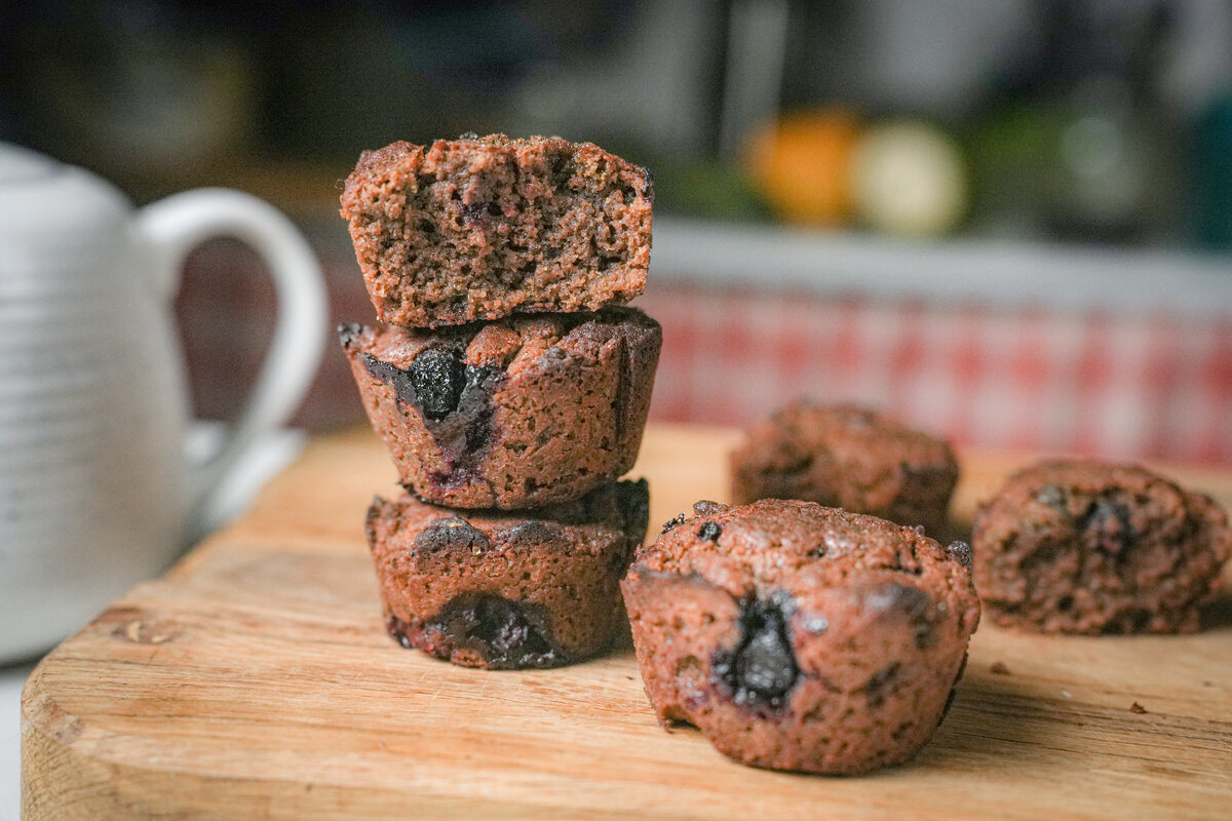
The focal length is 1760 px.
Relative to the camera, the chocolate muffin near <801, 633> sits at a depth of 14.1 in.
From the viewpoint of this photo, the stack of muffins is 15.1 in away.
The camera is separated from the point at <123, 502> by 17.3 in.
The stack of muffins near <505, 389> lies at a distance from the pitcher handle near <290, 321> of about 5.2 in.
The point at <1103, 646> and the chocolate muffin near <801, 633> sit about 4.3 in from each other.
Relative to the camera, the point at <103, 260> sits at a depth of 16.9 in.
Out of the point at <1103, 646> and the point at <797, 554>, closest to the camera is the point at <797, 554>.
